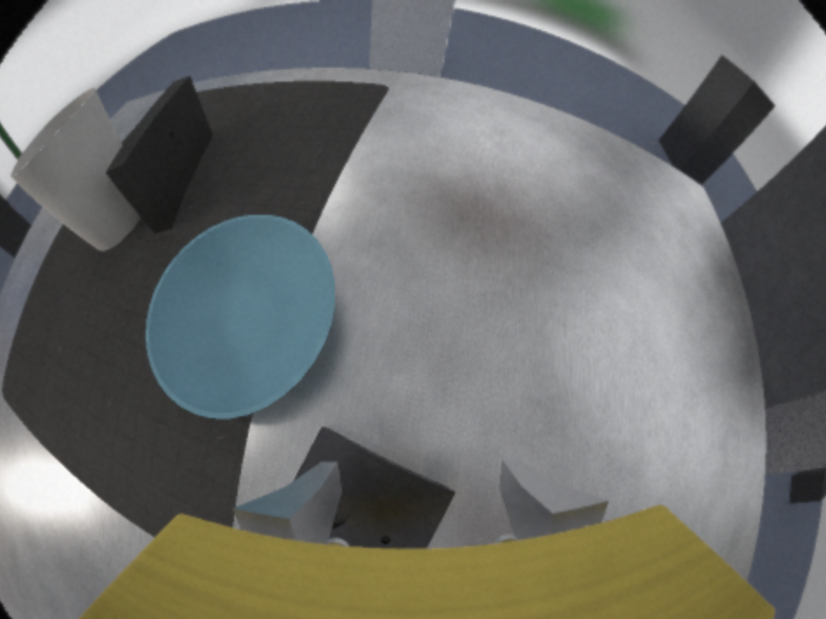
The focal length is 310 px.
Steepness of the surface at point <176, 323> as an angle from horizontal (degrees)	39
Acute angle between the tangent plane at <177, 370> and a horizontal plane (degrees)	45
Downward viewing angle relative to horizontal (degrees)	66
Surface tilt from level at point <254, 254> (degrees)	32
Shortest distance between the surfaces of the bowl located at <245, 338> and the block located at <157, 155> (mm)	63
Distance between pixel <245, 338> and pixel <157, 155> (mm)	176
